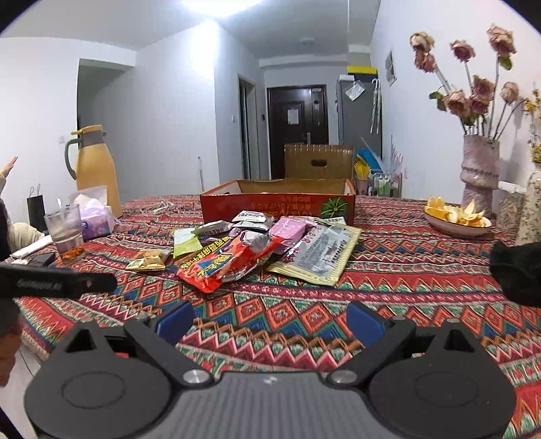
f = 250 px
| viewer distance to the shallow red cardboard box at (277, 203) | 492mm. |
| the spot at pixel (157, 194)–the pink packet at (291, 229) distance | 3366mm. |
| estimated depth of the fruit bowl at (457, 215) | 423mm. |
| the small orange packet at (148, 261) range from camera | 339mm. |
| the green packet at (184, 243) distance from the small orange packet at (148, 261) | 74mm. |
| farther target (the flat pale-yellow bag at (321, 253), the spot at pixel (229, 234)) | The spot at pixel (229, 234). |
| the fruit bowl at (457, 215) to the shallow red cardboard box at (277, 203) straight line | 387mm. |
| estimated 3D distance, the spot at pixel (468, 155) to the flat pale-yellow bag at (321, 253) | 573mm. |
